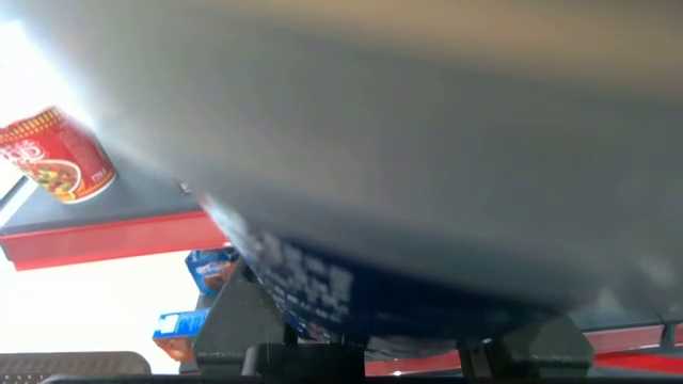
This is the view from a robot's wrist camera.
Could you estimate how far the red noodle cup at pixel column 59, row 155 is from the camera in mm? A rough figure will do. Leave out the unit. 318
Work out how far pixel column 67, row 123 is from the camera's viewpoint. Report lengths in mm. A rough figure will do. Leave out the unit. 315
Please report the distance between the lens and pixel column 70, row 252. Report lengths in mm. A rough figure will do. Leave out the unit. 346
Tell me if pixel column 106, row 163 is beyond 600 millimetres from the camera. Write 1 for yes and 0 for no. 0
What's the camera depth reading for pixel column 81, row 157 in mm? A rough figure will do. Leave out the unit. 334
Looking at this photo, what's the depth of pixel column 139, row 218 in mm? A rough figure will do. Leave out the unit. 335
